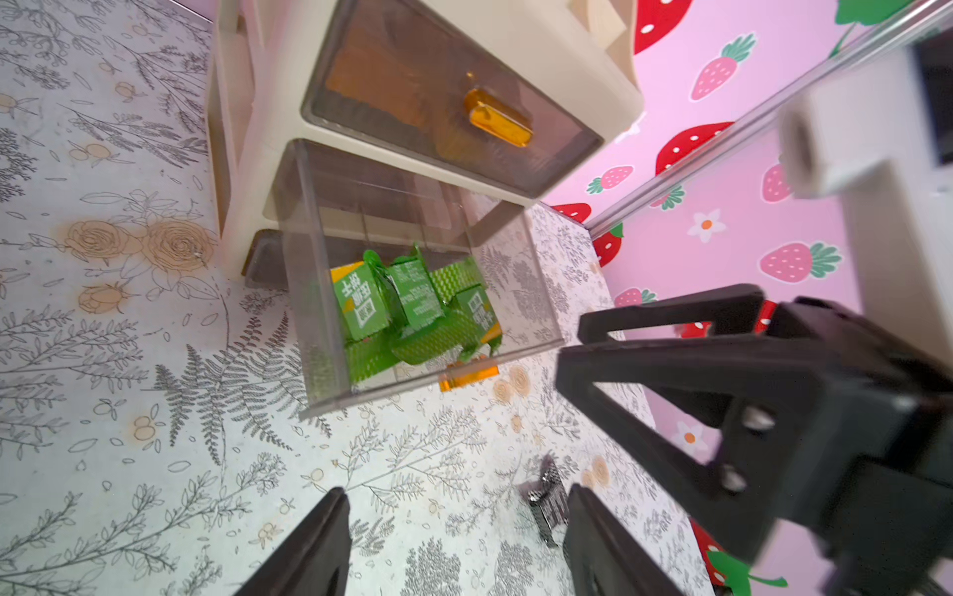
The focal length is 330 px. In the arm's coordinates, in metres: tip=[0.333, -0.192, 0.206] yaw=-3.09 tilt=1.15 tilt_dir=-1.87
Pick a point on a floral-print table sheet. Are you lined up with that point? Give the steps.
Floral-print table sheet: pixel (164, 464)
Where the gripper would land, going straight down: (287, 520)
Offset right in the picture ≈ -0.076 m
Offset up in the picture ≈ 0.025 m
Picture right, in the arm's axes = (cos(yaw), sin(yaw)) = (cos(-3.09), sin(-3.09)) = (-0.999, -0.052)
Picture up, in the arm's axes = (-sin(yaw), cos(yaw)) = (0.052, -0.999)
Move = offset right × picture right + offset up × picture up = -0.076 × (-0.999, -0.052) + 0.025 × (0.052, -0.999) = (0.077, -0.021) m
Target = tip + move = (0.333, -0.192) + (0.077, -0.021) = (0.410, -0.213) m
Distance to move = √(0.077² + (-0.021)²) = 0.080 m
Lined up (within 0.02 m)? 0.080 ≥ 0.02, so no
